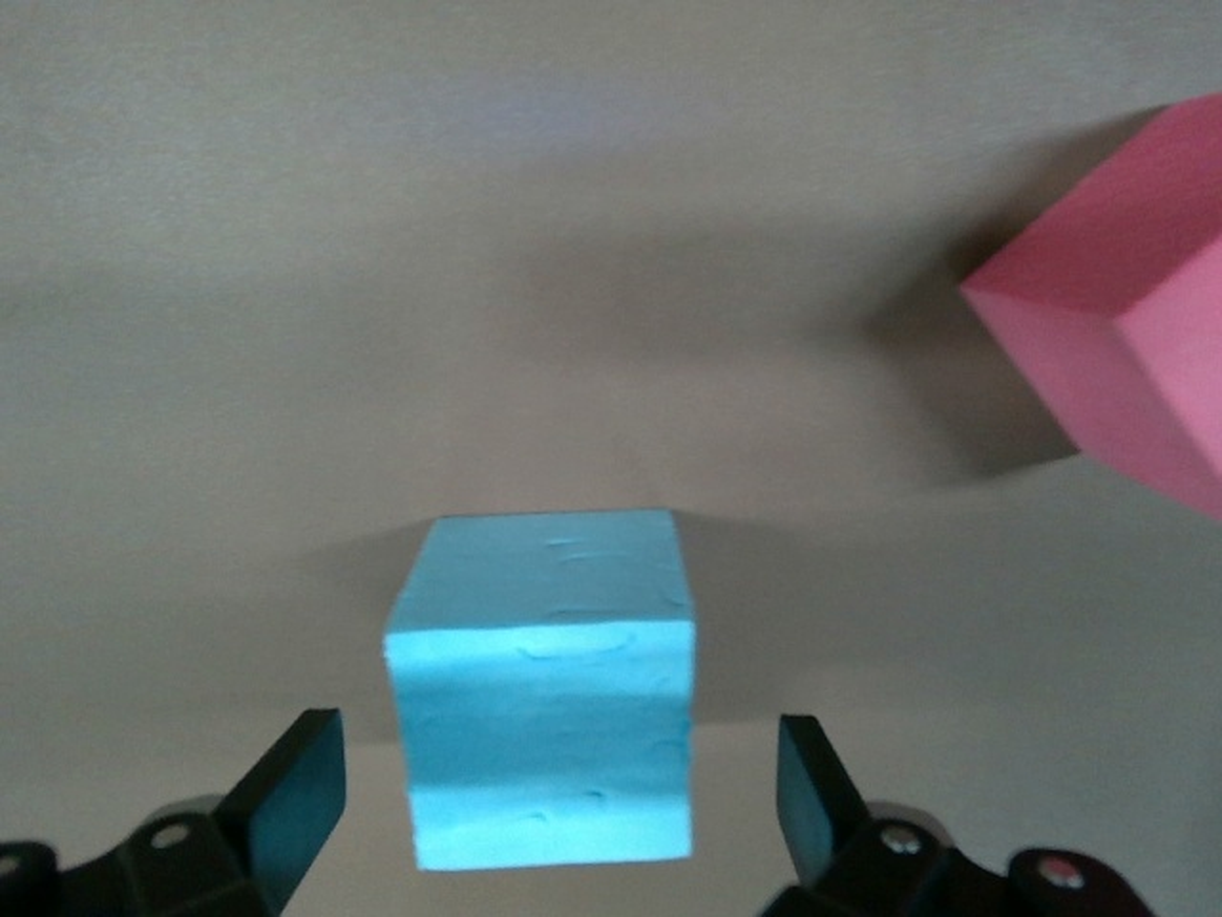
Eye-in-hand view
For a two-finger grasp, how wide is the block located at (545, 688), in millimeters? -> about 60 mm
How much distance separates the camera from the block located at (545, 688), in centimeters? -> about 14.7 cm
